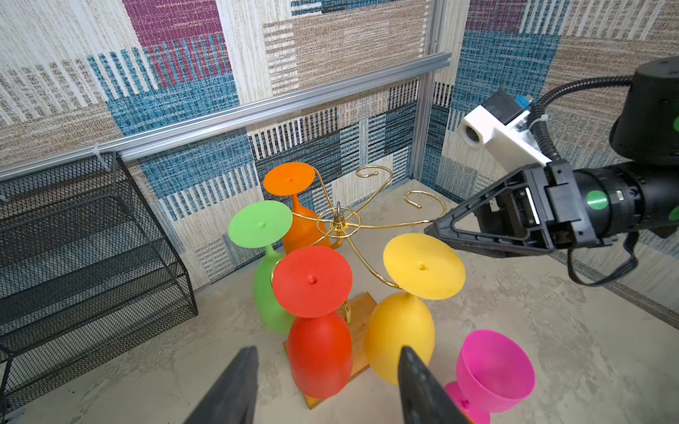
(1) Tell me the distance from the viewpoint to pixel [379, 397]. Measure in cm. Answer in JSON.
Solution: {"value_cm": 48.7}
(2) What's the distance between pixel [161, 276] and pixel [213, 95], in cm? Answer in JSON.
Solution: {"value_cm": 38.0}
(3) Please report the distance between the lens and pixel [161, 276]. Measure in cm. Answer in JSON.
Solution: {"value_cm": 57.2}
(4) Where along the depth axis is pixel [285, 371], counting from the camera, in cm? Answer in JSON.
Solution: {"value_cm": 52.1}
